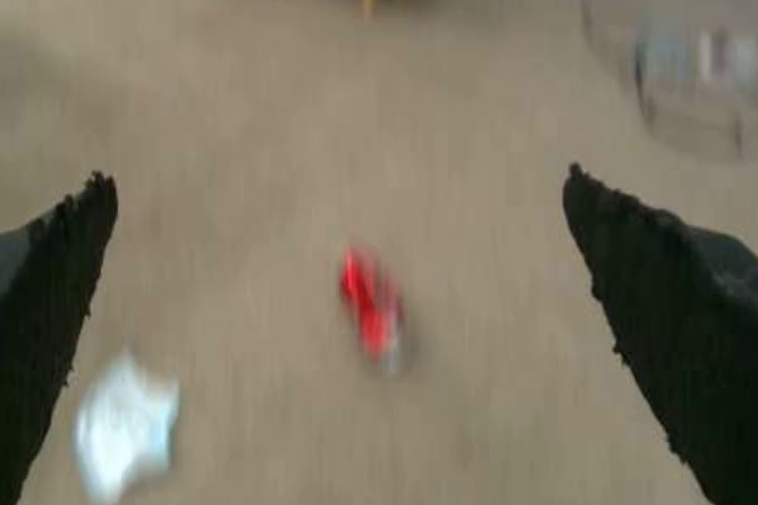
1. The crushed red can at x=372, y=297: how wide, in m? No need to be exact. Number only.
0.06
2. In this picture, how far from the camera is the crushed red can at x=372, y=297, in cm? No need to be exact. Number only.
71
